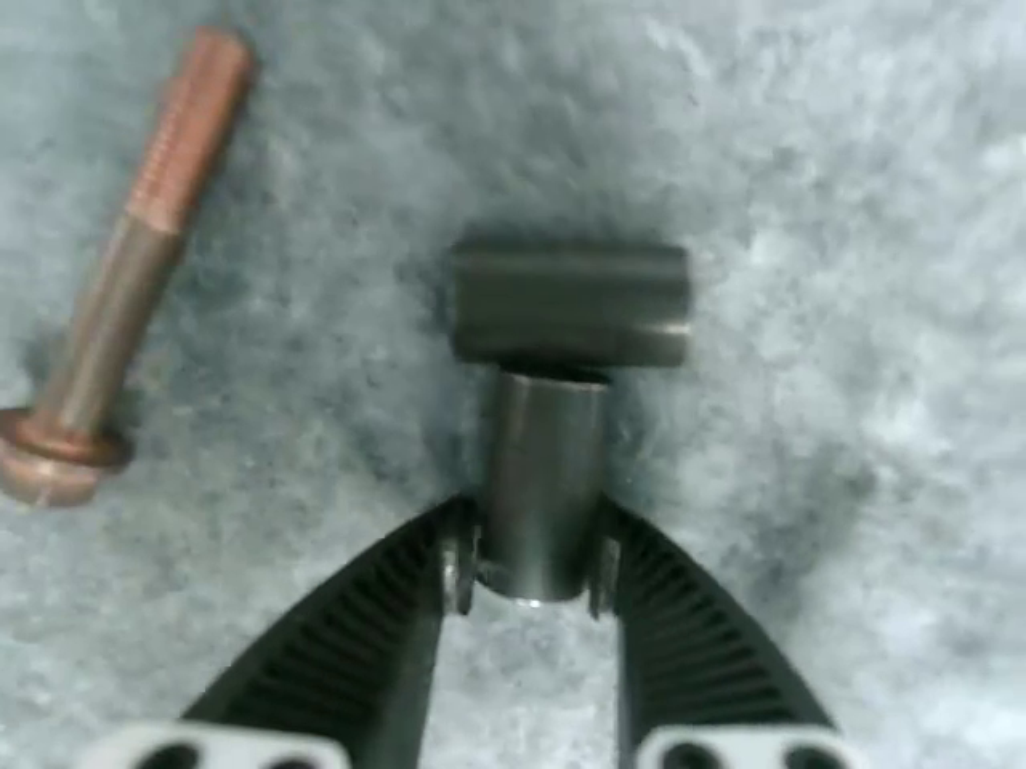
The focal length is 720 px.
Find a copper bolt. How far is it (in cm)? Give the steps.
Position in the image: (58, 444)
Edges: (42, 505), (185, 51)
Apparent size = √((185 - 42)² + (505 - 51)²) = 476 px
Actual size ≈ 6.8 cm
Distance from the camera = focal length · actual size / apparent size = 720 · 6.8 / 476 = 10.3 cm
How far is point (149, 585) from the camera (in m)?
0.12
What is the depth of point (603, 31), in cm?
10.1
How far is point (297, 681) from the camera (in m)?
0.08
